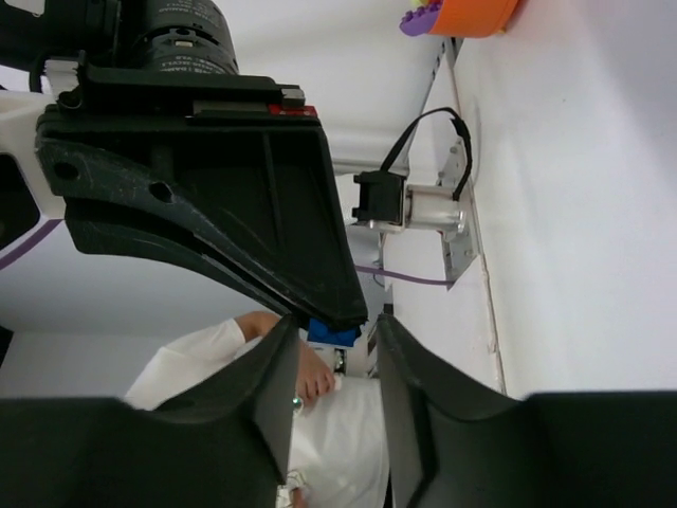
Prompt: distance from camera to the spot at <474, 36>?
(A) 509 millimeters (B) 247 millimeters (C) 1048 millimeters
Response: A

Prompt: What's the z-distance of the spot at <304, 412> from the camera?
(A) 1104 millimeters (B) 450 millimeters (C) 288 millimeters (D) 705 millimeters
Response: A

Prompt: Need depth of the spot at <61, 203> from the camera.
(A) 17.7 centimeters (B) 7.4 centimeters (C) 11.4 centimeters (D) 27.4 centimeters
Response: A

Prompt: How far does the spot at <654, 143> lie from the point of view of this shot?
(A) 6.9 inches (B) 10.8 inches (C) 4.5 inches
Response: B

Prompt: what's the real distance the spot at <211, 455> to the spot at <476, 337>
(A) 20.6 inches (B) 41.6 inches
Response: A

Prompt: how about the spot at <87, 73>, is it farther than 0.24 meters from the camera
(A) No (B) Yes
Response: A

